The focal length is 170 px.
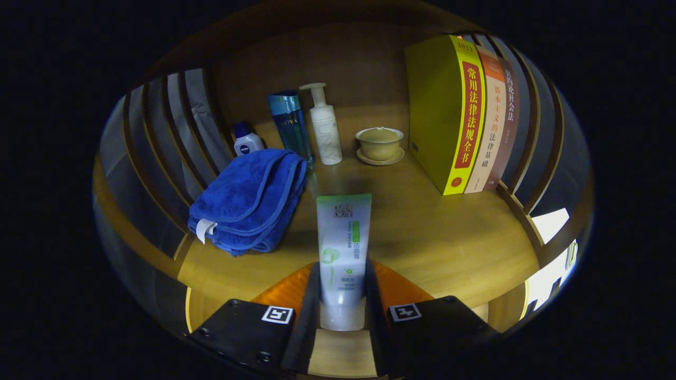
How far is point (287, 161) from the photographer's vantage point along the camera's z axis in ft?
0.81

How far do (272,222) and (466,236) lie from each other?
25.5cm

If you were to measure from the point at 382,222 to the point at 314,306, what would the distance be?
17.6cm

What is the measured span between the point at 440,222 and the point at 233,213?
280mm

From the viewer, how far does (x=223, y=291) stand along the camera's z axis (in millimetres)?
162

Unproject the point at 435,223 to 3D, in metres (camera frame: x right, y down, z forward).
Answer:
(0.132, 0.043, 0.218)

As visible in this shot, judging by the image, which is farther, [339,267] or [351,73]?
[351,73]

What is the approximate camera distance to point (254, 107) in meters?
0.31

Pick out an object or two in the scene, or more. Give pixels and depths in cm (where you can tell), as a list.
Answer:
- thick yellow book [446, 111]: 18.9 cm
- tall clear-blue bottle [290, 126]
- dark blue cap [242, 130]: 32.3 cm
- white pump bottle [325, 126]
- folded blue terry towel [248, 203]

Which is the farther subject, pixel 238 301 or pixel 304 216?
pixel 304 216

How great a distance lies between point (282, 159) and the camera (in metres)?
0.25

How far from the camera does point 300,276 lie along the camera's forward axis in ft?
0.38

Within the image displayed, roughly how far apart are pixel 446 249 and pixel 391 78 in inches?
14.32

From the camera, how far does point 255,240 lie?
182 millimetres

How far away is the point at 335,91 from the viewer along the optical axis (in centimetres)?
29.2

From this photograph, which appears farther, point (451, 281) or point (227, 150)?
point (227, 150)

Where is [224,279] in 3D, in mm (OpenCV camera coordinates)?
(-171, 138, 178)

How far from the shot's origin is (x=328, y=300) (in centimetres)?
11.4
